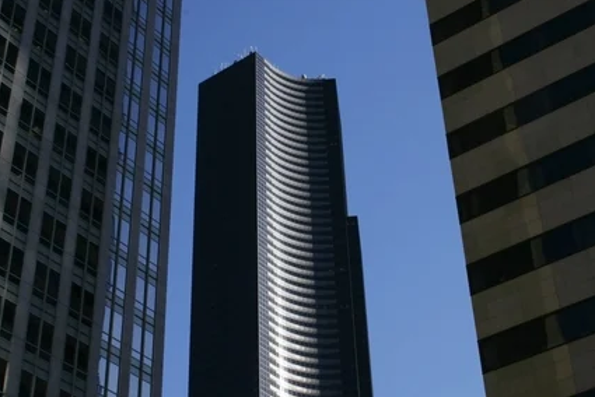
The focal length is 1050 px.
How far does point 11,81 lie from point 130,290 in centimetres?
1589

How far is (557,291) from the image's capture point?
3844 cm

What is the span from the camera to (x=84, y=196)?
70.7m

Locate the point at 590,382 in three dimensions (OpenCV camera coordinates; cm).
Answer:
(1004, 632, 3594)

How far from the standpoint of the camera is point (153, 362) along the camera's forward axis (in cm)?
7074

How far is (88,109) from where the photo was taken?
74229 millimetres

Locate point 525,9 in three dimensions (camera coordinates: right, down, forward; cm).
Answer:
(995, -827, 4567)

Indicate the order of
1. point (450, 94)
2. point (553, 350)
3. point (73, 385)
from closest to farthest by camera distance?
point (553, 350) < point (450, 94) < point (73, 385)

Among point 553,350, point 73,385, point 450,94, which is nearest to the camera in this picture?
point 553,350

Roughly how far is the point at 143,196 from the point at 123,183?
8.36 feet

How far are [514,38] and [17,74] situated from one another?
36.2 meters

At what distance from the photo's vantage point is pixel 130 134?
78.0 metres

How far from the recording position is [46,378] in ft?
200

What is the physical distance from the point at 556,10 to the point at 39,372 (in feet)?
116

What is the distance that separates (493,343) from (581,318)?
3.65 m

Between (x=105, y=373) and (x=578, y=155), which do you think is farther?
(x=105, y=373)

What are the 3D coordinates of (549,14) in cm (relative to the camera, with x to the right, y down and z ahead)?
(1078, -788, 4480)

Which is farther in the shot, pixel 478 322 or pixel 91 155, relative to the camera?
pixel 91 155

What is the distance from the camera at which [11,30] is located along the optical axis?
229 ft

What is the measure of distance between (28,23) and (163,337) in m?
23.5

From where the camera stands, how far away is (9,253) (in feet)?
203

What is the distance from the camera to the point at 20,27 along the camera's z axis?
232 ft

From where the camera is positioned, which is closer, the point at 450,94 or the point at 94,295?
the point at 450,94
